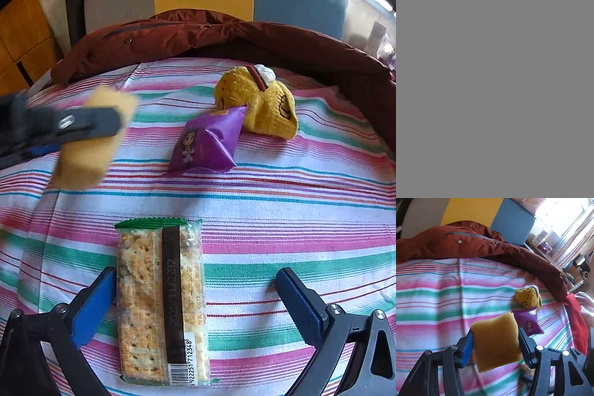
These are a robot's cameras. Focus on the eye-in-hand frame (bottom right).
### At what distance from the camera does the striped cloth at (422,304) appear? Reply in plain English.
The estimated depth of the striped cloth at (422,304) from the camera is 12.3 centimeters.

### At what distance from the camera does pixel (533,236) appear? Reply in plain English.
The estimated depth of pixel (533,236) from the camera is 100.1 centimeters.

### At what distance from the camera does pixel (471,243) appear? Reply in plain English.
The estimated depth of pixel (471,243) from the camera is 20.3 centimeters.

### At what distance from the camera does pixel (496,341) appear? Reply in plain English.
The estimated depth of pixel (496,341) from the camera is 9.0 centimeters.

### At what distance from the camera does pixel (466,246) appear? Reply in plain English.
The estimated depth of pixel (466,246) from the camera is 19.8 centimeters.

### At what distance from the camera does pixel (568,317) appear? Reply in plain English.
The estimated depth of pixel (568,317) from the camera is 31.0 centimeters.

